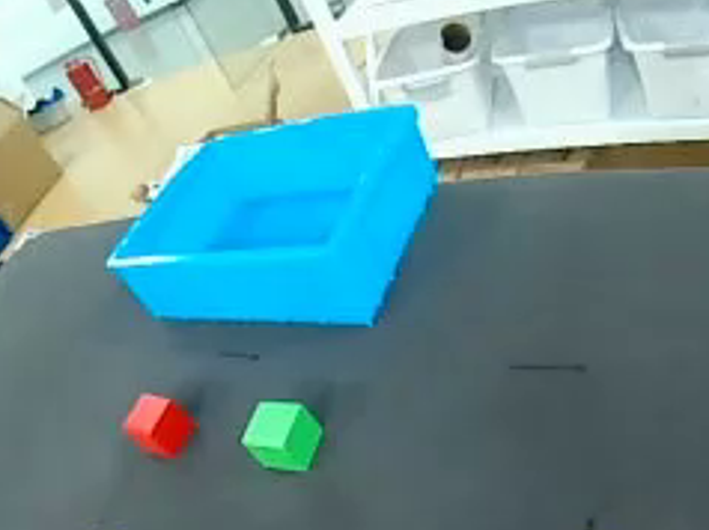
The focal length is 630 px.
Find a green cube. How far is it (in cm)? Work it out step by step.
Pixel: (284, 433)
Edges: (251, 423), (317, 450)
Apparent size = sqrt((317 - 251)^2 + (450 - 423)^2) = 71 px
Actual size: about 4.1 cm
Distance from the camera = focal length * actual size / apparent size = 630 * 4.1 / 71 = 36.4 cm
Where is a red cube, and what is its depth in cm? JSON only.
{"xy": [159, 424], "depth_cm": 39.4}
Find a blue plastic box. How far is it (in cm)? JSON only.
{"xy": [284, 224], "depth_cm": 54.2}
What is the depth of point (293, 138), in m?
0.52
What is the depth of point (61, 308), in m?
0.61
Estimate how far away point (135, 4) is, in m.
3.45
